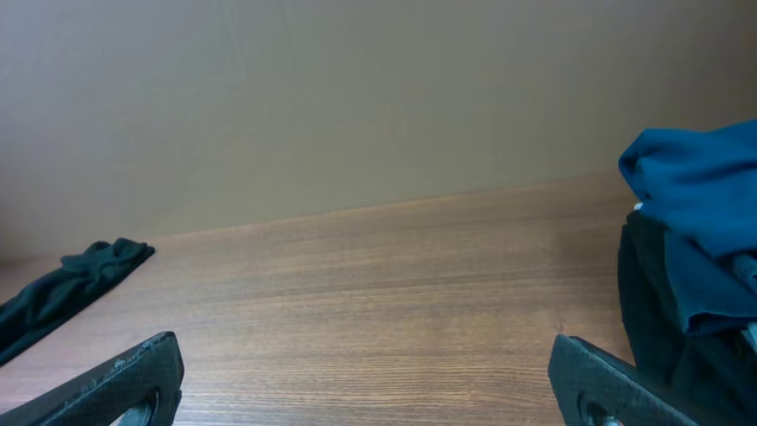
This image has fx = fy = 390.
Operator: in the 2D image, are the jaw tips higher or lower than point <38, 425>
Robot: Higher
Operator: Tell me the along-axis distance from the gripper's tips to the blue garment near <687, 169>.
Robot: 203 mm
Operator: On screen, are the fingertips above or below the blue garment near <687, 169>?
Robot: Below
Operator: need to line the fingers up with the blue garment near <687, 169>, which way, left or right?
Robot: Right
